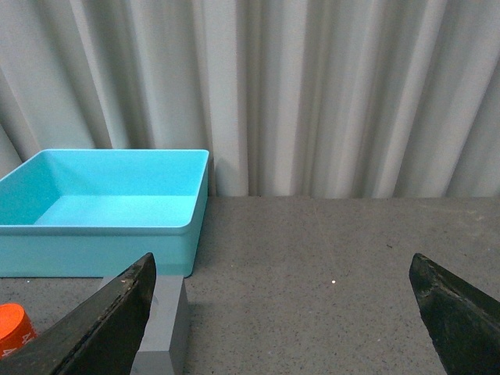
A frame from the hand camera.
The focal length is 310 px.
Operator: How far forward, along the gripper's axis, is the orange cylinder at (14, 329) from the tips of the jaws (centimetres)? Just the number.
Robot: 10.6
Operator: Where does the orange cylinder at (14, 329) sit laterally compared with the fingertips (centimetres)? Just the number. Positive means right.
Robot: -22.7
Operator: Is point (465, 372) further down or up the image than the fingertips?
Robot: down
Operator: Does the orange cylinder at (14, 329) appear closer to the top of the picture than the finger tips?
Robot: no
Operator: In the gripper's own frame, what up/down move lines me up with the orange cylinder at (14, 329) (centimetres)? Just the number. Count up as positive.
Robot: -18.4
